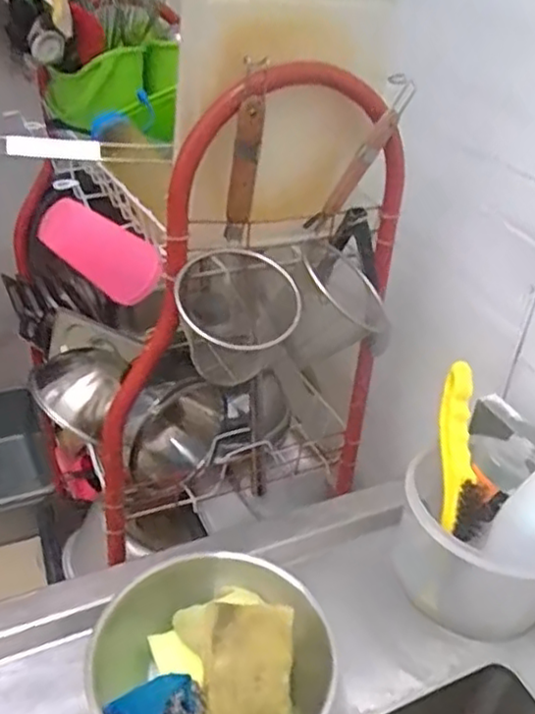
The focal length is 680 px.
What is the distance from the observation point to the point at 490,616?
0.675m

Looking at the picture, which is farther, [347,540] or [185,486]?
[185,486]

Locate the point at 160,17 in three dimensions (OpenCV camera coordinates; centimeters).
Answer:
(-16.3, -51.7, 103.2)

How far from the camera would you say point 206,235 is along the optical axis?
757 mm

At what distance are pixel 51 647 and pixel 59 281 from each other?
2.554 ft

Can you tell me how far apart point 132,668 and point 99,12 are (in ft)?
2.916

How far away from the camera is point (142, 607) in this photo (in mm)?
611

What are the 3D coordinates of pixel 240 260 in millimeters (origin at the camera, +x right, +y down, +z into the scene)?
(-31, -114, 800)

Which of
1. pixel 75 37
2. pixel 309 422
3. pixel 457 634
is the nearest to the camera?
pixel 457 634

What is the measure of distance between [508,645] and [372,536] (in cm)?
17.5

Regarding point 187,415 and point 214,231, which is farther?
point 187,415

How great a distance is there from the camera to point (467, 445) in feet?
2.363

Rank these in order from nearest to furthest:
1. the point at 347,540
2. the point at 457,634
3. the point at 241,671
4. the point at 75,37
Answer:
the point at 241,671 < the point at 457,634 < the point at 347,540 < the point at 75,37

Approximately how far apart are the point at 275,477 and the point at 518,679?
0.504 meters

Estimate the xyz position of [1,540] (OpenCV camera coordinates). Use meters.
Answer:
(-0.721, 0.497, 1.878)

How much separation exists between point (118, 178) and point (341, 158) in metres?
0.321

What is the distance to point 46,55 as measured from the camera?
3.349ft

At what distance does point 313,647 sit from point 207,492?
1.460 feet

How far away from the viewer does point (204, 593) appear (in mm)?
623

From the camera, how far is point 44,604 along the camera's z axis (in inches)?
25.77

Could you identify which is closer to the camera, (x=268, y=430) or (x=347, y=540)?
(x=347, y=540)

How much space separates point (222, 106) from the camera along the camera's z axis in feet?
2.210

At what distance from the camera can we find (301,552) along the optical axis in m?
0.742
